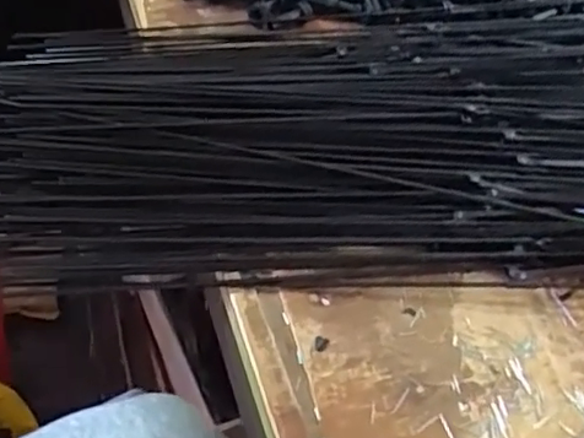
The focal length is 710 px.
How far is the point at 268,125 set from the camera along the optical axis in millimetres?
445

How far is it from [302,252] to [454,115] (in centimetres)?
13.1

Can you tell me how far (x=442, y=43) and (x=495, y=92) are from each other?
70 millimetres

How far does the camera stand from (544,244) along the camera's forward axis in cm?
45.1

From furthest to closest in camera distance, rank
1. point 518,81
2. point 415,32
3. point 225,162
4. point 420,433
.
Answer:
point 415,32 → point 518,81 → point 225,162 → point 420,433

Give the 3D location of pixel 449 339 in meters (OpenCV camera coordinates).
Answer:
(0.088, 0.067, 0.424)

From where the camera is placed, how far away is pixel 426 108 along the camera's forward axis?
46.1cm

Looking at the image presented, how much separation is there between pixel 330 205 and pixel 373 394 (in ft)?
0.366

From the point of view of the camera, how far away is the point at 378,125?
45.4 cm

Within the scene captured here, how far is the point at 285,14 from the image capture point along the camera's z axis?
580 mm

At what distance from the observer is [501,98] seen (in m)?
0.472

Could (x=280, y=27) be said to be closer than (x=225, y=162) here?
No

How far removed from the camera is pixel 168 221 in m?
0.411

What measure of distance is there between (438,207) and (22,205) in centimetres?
24.8

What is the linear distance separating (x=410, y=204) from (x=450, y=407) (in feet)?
0.387

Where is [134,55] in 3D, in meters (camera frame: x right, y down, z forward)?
(-0.113, -0.118, 0.495)

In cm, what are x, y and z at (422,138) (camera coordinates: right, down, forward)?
(8.0, -5.1, 45.3)

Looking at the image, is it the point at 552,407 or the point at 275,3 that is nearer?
the point at 552,407

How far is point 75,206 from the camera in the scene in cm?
40.6

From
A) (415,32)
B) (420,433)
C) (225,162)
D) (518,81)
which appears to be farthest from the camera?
(415,32)

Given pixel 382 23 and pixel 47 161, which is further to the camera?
pixel 382 23

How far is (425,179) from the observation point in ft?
1.464

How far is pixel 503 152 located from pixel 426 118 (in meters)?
0.050
